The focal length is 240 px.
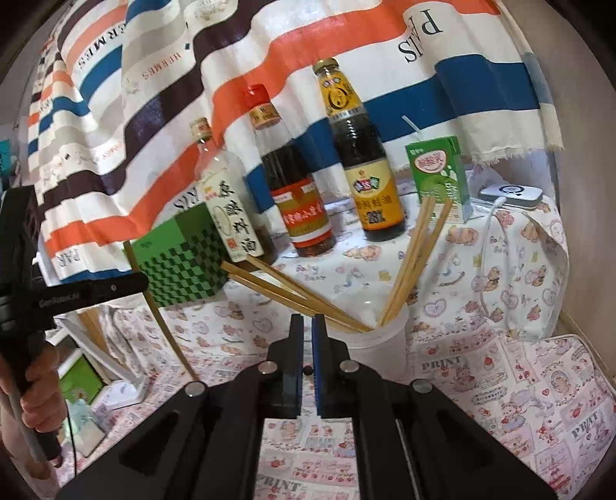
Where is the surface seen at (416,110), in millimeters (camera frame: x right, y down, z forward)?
(146, -198, 241)

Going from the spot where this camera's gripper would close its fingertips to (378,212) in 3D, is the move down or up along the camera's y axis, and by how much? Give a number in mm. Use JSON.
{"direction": "up", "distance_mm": 93}

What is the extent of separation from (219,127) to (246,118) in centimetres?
4.9

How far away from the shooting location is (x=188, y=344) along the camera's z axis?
43.1cm

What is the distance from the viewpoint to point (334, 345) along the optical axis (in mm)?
97

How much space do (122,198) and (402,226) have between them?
0.524 metres

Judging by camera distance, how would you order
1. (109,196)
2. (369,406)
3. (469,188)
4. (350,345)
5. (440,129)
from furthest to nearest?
(109,196), (469,188), (440,129), (350,345), (369,406)

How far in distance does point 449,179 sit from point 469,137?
2.39 inches

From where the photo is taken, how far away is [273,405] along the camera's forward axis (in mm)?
66

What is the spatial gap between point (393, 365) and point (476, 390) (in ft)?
0.355

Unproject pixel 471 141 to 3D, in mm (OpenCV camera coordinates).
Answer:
(171, -123, 177)

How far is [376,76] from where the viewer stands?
230 mm

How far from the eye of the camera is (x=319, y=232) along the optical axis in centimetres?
31.2

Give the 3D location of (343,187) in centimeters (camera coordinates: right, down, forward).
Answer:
(5.1, -9.8, 30.6)

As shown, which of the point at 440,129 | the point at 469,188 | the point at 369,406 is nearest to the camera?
the point at 369,406

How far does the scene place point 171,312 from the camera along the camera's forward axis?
39.8 centimetres

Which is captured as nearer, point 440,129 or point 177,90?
point 440,129

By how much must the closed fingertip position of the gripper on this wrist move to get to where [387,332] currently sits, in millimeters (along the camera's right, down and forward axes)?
(76, 33, 79)

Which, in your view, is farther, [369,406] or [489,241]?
[489,241]

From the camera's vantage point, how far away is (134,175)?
330 millimetres

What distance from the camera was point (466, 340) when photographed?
248mm

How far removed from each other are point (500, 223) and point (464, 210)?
0.055 meters

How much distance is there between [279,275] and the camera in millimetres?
260

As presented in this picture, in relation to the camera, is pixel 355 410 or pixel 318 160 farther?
pixel 318 160

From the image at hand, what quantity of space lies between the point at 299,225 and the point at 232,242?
4.30 inches

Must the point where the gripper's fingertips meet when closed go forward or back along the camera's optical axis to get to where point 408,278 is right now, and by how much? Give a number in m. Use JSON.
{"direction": "forward", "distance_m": 0.104}

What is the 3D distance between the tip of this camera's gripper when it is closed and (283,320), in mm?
228
